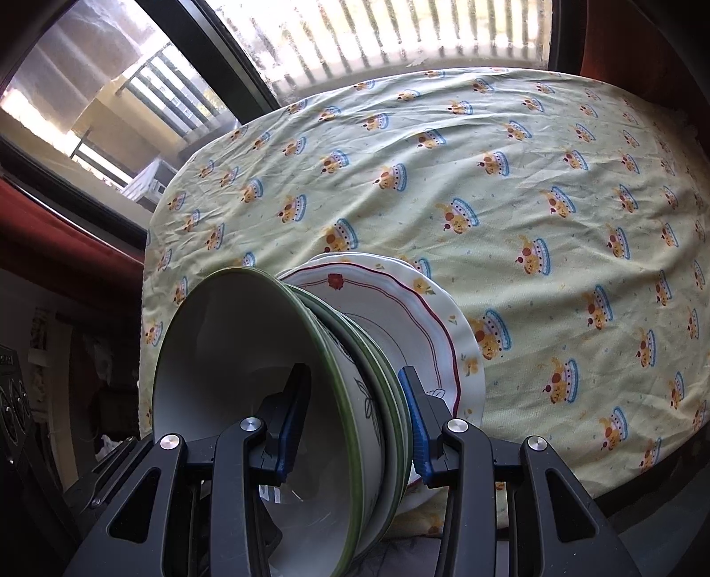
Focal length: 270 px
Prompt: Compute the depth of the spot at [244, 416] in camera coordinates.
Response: It's 13.5 cm away.

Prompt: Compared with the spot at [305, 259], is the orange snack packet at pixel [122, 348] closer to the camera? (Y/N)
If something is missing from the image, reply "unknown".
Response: unknown

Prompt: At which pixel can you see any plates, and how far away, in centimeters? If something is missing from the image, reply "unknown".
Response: [413, 320], 17.5 cm

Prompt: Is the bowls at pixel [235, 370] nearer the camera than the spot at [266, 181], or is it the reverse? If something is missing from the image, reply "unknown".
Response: The bowls at pixel [235, 370], I think.

